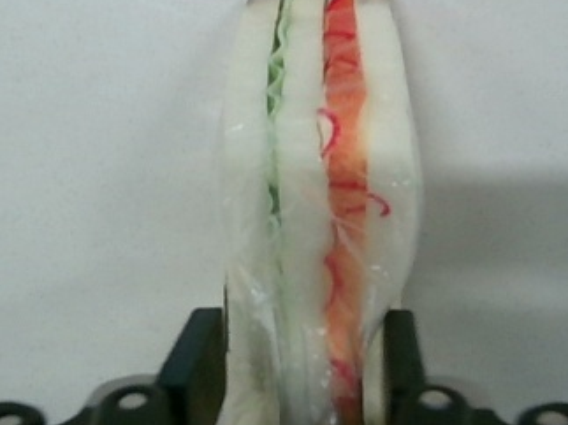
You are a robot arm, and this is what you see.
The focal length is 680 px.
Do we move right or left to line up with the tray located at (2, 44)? I'd say left.
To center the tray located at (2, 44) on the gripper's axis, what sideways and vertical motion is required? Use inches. It's 4.1in left and 2.7in up.
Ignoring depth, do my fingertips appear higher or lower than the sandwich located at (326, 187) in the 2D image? The fingertips are lower in the 2D image.
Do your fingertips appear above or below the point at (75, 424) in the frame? In the frame, the fingertips are above the point at (75, 424).
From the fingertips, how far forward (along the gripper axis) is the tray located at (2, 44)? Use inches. Roughly 2.9in.
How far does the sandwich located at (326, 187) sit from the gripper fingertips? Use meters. 0.038m from the fingertips.
